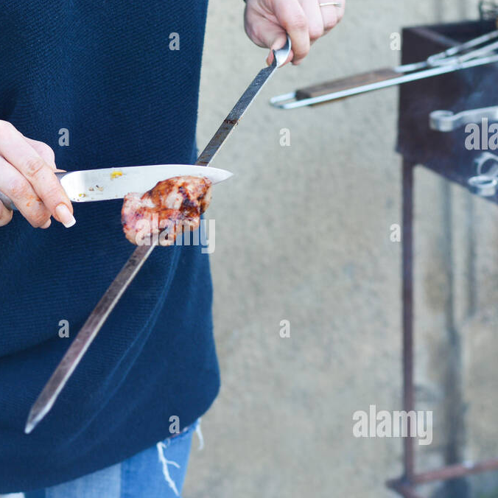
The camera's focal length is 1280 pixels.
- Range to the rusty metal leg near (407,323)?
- 188 cm
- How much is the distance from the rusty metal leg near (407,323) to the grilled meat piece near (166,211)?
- 86 cm
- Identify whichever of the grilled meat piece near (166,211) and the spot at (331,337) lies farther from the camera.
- the spot at (331,337)
